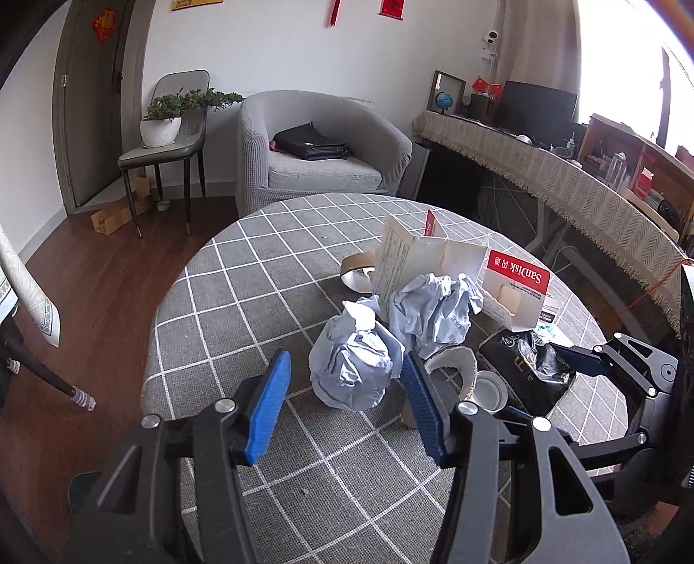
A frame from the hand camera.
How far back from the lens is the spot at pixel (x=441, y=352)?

16 cm

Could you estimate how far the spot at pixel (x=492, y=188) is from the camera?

143 cm

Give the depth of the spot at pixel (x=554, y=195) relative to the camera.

66 cm

